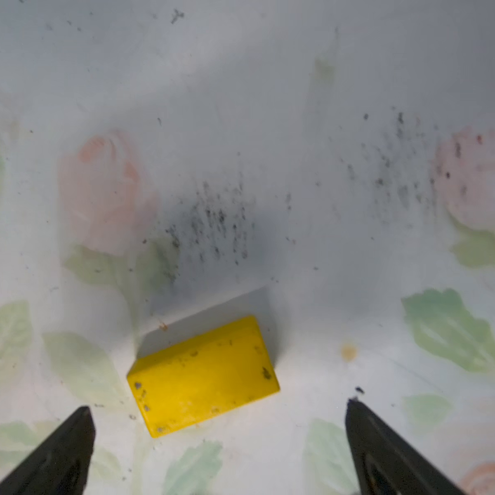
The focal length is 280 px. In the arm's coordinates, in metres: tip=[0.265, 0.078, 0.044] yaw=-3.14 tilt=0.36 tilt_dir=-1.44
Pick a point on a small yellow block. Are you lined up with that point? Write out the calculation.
Small yellow block: at (203, 377)
Where the gripper would land: (214, 379)
Error right in the picture ≈ -0.005 m
Error up in the picture ≈ 0.001 m
Picture right, in the arm's axes = (cos(yaw), sin(yaw)) = (cos(-3.14), sin(-3.14)) = (-1.000, -0.002)
Picture up, in the arm's axes = (-sin(yaw), cos(yaw)) = (0.002, -1.000)
Move = error right × picture right + error up × picture up = -0.005 × (-1.000, -0.002) + 0.001 × (0.002, -1.000) = (0.005, -0.001) m
Goal = tip + move = (0.265, 0.078) + (0.005, -0.001) = (0.270, 0.077) m
Distance to move = √(0.005² + (-0.001)²) = 0.005 m
Lined up (within 0.02 m)? 0.005 < 0.02, so yes
